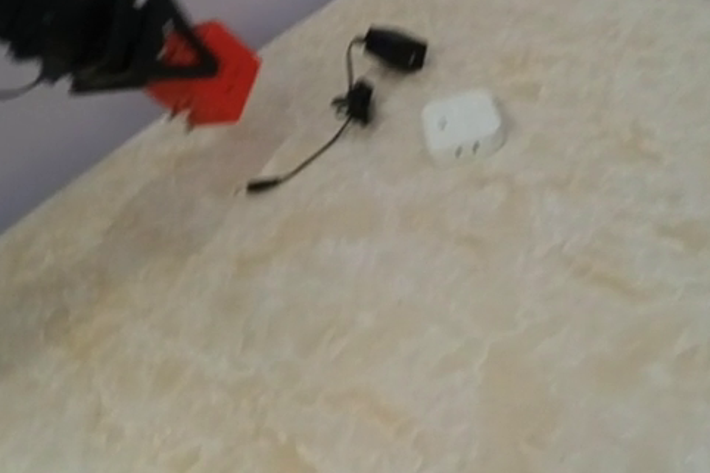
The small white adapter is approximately 6 centimetres in width.
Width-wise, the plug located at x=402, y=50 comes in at 3 centimetres.
